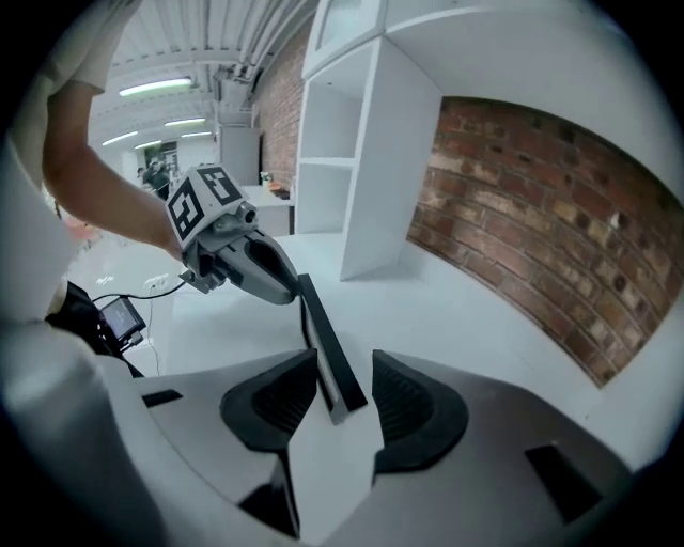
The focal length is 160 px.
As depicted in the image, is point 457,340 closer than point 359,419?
No

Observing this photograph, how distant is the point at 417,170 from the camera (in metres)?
0.33

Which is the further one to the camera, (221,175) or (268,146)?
(268,146)

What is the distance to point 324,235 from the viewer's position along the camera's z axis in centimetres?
56.9

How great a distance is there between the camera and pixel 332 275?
39.3cm

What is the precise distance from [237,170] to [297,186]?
2271mm

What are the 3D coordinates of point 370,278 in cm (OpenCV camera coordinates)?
(7.0, 1.8, 40.3)

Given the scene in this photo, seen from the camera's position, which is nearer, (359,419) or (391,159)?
(359,419)

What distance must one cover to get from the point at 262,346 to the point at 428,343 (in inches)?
11.36

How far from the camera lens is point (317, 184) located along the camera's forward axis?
0.48 meters

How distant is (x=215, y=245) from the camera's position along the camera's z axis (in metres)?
0.15

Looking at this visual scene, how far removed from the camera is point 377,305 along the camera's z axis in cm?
33.2

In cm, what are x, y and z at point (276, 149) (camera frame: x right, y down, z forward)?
(-71.4, -132.1, 142.6)

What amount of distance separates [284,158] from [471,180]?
154.4 centimetres

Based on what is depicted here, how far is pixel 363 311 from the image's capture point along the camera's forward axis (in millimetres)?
314

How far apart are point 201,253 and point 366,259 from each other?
0.33 m

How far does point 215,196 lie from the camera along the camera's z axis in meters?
0.14
